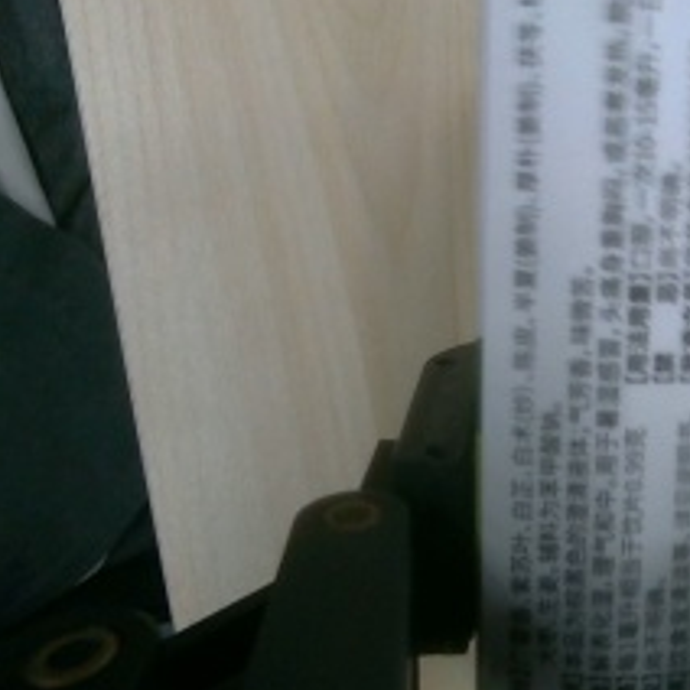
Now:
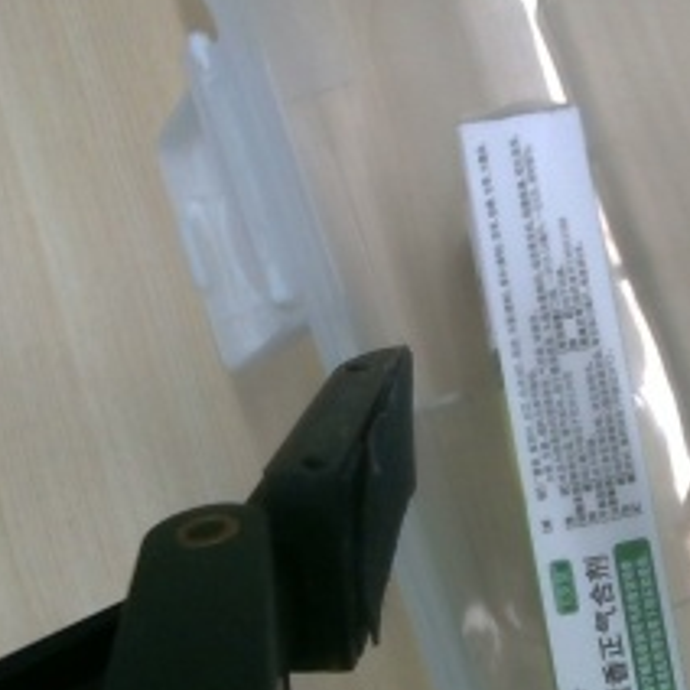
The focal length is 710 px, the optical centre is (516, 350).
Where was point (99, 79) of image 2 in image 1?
out of view
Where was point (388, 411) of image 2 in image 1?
on the gripper
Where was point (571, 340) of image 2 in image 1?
moved
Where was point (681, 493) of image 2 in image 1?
out of view
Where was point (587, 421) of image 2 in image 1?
moved
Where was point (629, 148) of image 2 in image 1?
out of view
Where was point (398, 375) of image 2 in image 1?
on the gripper
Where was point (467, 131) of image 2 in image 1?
out of view
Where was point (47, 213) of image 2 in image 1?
out of view
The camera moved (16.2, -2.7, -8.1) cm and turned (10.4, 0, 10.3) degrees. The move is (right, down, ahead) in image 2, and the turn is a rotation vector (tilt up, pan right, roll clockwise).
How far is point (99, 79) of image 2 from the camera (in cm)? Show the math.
In image 1: out of view, so can't triangulate
Depth ≈ 24.8 cm
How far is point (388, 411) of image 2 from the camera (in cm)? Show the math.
In image 1: it moves with the camera, so can't triangulate
Depth ≈ 8.9 cm
